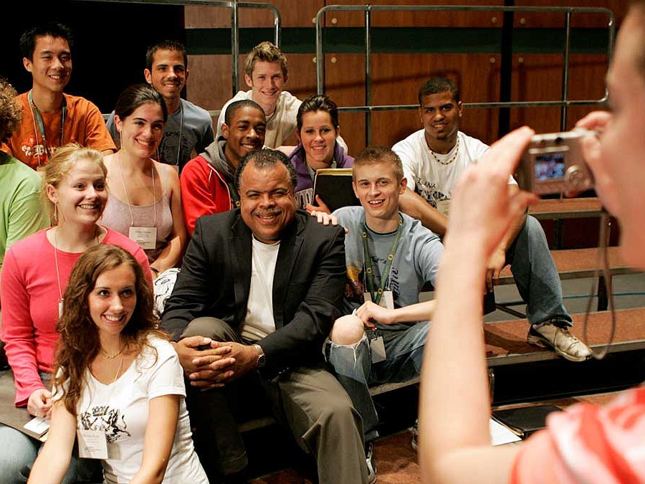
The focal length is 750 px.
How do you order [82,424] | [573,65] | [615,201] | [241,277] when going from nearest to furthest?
[615,201] → [82,424] → [241,277] → [573,65]

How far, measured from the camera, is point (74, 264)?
7.31 feet

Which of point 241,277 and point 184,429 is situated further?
point 241,277

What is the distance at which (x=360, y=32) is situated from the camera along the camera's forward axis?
4883 mm

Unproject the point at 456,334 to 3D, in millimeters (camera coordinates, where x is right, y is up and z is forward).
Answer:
(89, -62, 495)

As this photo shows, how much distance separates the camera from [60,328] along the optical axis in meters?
2.17

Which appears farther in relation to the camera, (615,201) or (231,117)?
(231,117)

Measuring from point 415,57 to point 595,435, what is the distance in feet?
15.9

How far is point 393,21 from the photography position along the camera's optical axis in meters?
4.93

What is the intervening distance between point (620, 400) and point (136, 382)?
5.97ft

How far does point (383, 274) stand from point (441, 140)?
1.01 meters

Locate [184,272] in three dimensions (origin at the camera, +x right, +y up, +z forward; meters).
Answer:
(-0.48, -0.11, 2.62)

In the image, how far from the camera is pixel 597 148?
51 centimetres

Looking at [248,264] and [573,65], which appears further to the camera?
[573,65]

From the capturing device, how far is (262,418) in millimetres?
2558

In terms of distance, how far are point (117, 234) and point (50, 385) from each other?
55cm

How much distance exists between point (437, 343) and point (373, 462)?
227 centimetres

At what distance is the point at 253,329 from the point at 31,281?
0.75 m

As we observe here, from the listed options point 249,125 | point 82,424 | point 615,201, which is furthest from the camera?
point 249,125

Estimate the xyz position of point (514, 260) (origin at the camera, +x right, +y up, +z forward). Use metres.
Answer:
(0.81, -0.08, 3.11)

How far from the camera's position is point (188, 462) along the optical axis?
2.13 m

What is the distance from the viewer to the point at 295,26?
4.86 metres

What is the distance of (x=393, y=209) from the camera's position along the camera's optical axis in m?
2.86
